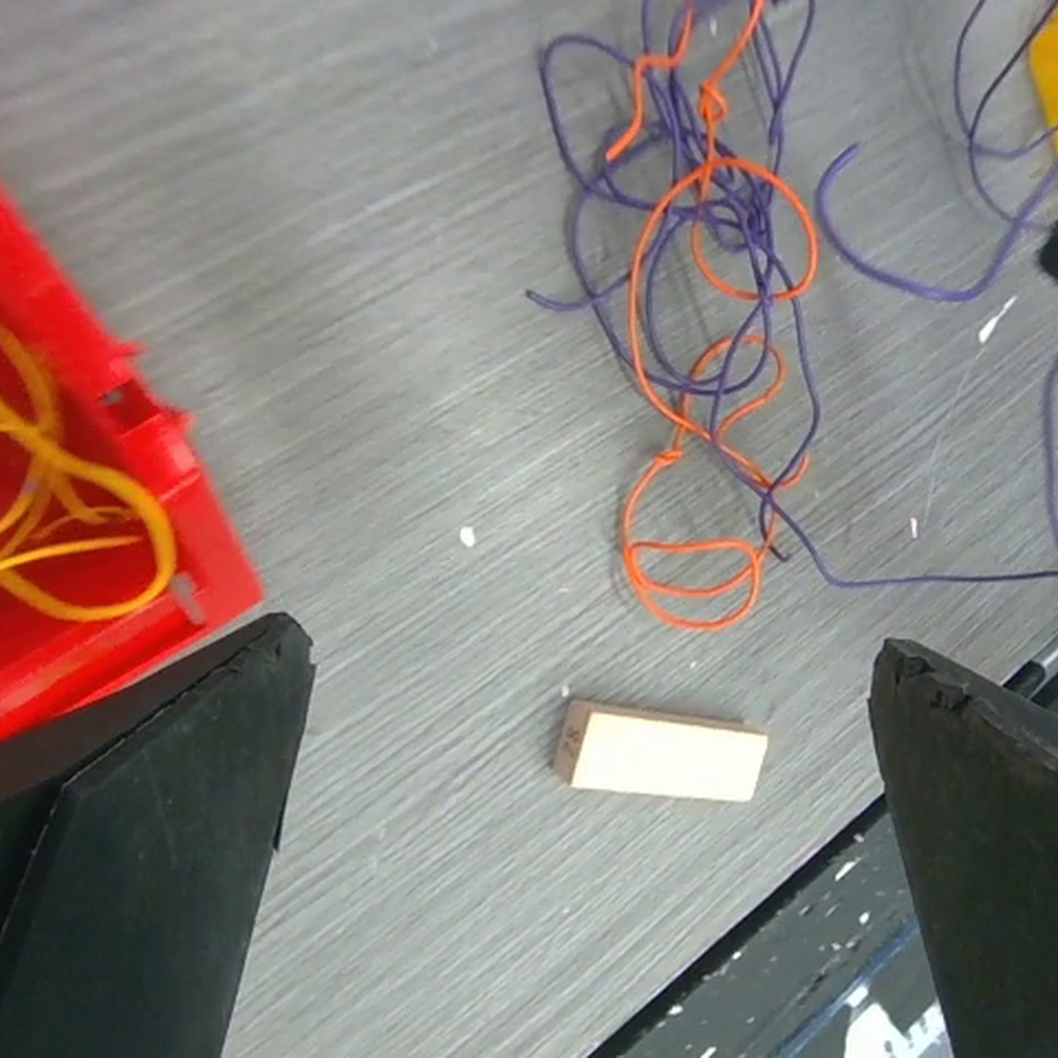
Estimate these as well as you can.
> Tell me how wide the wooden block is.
27 mm
